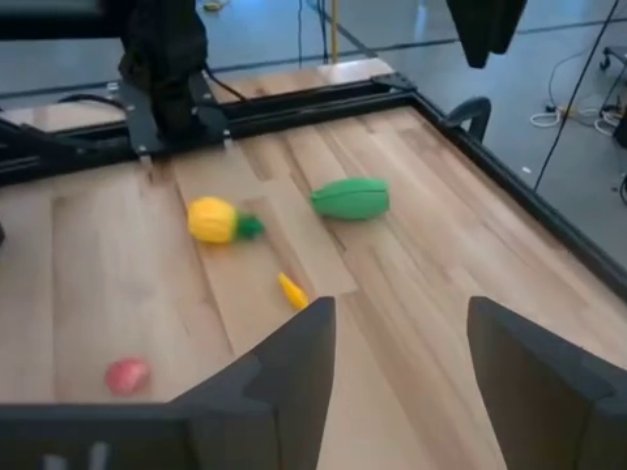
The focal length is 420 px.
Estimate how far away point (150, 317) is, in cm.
39.3
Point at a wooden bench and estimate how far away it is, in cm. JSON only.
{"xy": [384, 263], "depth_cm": 46.5}
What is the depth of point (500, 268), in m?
0.473
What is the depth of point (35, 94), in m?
2.203
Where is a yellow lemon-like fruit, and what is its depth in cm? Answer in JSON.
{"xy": [212, 221], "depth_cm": 43.9}
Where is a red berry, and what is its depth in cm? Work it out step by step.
Position in the image: (127, 376)
Endpoints: (125, 358), (129, 394)
Size in pixels = √((129 - 125)² + (394 - 358)²) = 36 px
Actual size ≈ 2.9 cm
Depth = focal length · actual size / size in pixels = 420 · 2.9 / 36 = 33.8 cm
